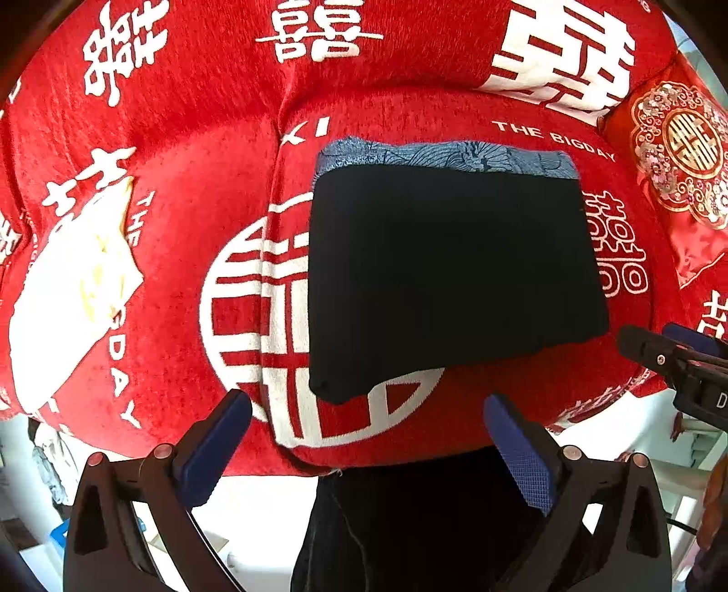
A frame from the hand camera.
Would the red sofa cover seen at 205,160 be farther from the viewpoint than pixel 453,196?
yep
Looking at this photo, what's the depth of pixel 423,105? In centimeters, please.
35.5 centimeters
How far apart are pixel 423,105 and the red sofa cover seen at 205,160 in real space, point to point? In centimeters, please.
35.7 centimeters
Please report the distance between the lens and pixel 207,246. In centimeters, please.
30.2 centimeters
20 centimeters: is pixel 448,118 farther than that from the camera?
yep
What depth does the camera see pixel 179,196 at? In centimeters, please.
32.5 centimeters
